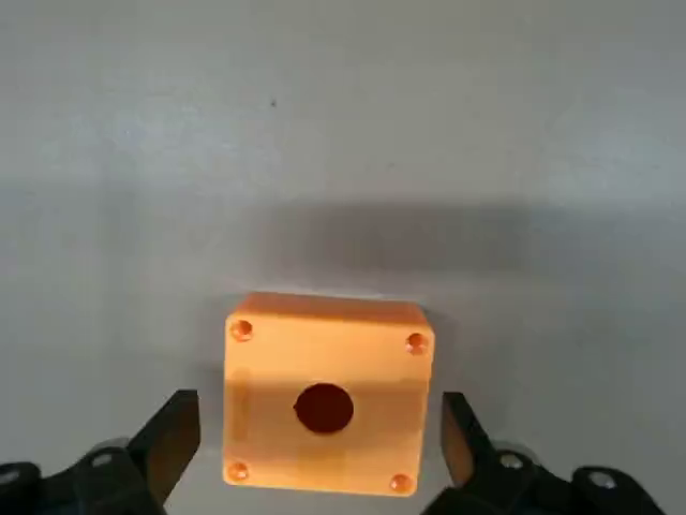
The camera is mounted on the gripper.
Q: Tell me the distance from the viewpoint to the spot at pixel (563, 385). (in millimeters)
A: 189 millimeters from the camera.
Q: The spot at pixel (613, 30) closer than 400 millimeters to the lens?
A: Yes
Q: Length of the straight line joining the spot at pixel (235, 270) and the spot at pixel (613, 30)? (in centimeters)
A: Straight line: 18.2 centimeters.
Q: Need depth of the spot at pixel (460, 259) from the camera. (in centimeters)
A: About 17.9 centimeters from the camera.
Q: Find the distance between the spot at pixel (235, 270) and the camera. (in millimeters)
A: 179 millimeters.
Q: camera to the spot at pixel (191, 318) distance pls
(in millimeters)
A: 183 millimeters, roughly.
